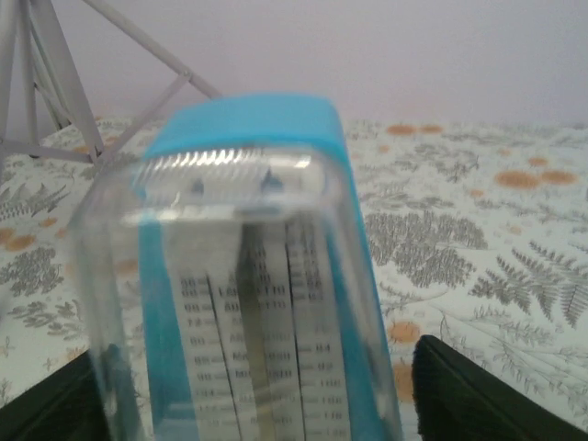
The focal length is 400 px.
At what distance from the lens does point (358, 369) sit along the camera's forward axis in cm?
8.4

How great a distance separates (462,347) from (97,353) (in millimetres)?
244

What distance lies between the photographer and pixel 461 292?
0.996 ft

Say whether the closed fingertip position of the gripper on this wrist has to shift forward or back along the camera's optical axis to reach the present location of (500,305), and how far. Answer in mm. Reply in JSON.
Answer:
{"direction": "forward", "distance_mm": 195}

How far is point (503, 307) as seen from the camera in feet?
0.948

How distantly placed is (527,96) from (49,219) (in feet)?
2.016

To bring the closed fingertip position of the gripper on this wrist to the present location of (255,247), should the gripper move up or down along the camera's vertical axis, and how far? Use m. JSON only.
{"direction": "up", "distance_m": 0.030}

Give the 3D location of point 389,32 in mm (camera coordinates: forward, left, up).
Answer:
(533, -125, 249)

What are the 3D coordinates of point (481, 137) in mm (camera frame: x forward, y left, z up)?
(525, -240, 107)

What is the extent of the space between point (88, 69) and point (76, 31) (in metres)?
0.064

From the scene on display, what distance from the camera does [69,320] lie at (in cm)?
30.3

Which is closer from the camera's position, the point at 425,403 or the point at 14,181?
the point at 425,403

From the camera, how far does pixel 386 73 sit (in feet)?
1.850

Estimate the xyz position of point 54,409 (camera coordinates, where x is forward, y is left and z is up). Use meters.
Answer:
(0.063, 0.041, -0.032)

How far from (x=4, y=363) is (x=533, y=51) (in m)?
0.635

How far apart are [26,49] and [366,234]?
42.4 centimetres

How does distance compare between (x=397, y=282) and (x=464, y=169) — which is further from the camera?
(x=464, y=169)

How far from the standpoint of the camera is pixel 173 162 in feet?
0.217

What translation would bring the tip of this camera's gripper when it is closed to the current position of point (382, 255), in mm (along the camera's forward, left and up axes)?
(250, -80, 4)

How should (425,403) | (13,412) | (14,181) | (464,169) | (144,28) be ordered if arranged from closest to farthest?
(13,412) < (425,403) < (464,169) < (14,181) < (144,28)

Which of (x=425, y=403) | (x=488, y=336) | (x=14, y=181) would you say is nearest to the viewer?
(x=425, y=403)

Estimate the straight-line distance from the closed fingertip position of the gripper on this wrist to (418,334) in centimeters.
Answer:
20.5

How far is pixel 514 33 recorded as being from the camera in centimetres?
49.6

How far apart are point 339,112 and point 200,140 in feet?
1.854

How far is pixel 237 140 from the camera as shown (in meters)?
0.067

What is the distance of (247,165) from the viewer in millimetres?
65

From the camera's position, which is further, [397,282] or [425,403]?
[397,282]
